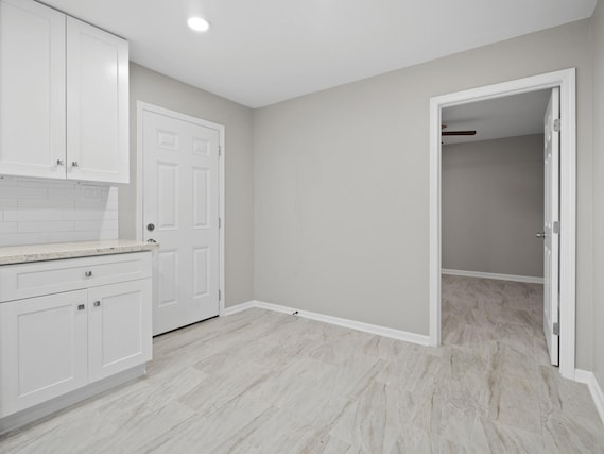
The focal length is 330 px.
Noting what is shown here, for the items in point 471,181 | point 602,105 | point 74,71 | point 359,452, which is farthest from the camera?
point 471,181

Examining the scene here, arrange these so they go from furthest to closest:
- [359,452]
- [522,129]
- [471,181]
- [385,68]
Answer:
[471,181] → [522,129] → [385,68] → [359,452]

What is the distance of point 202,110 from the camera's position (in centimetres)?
348

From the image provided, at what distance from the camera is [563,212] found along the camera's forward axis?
7.24 feet

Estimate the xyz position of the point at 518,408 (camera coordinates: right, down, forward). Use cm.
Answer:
(129, 108, 189)

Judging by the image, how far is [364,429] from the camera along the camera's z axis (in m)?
1.75

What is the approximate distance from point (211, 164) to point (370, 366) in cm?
257

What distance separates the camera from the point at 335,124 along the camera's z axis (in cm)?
338

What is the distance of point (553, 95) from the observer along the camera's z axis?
231 centimetres

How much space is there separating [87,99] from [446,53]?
2.77 meters

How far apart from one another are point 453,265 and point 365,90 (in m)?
4.55

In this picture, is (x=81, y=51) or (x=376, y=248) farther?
(x=376, y=248)

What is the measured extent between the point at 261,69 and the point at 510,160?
4.95 metres

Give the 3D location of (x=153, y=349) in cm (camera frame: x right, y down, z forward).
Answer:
(-126, 104, 281)

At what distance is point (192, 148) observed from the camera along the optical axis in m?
3.39

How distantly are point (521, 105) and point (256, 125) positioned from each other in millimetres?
3384

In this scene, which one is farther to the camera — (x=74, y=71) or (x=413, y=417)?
(x=74, y=71)

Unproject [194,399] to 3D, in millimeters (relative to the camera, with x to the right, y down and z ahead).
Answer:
(-664, 1070, 2046)

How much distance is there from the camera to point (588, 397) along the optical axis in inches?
77.4

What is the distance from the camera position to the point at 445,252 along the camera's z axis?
6.52 meters

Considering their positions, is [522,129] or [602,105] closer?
[602,105]

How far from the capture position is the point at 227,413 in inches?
75.1

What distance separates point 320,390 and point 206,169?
247 centimetres
